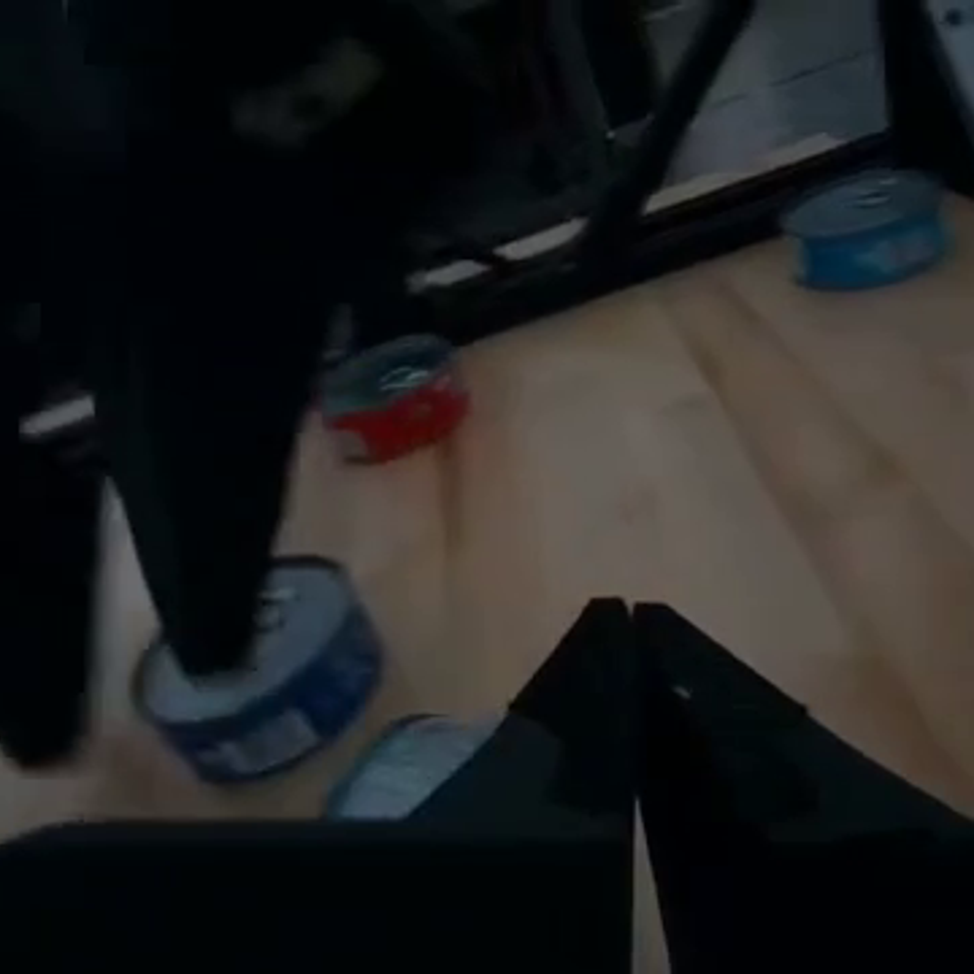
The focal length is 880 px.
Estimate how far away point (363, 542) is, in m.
0.405
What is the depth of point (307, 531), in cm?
43.1
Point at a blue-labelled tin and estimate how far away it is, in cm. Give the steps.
Position in the image: (869, 234)
Opposite edges: (800, 250), (941, 211)
Apparent span = sqrt((941 - 800)^2 + (250 - 211)^2) = 146 px
Actual span: about 7.2 cm
Distance = focal length * actual span / apparent span = 880 * 7.2 / 146 = 43.4 cm
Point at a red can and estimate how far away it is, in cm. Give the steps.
Position in the image: (393, 401)
Opposite edges: (328, 424), (456, 373)
Apparent span = sqrt((456 - 328)^2 + (424 - 373)^2) = 138 px
Actual span: about 7.2 cm
Distance = focal length * actual span / apparent span = 880 * 7.2 / 138 = 45.9 cm
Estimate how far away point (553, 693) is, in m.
0.078
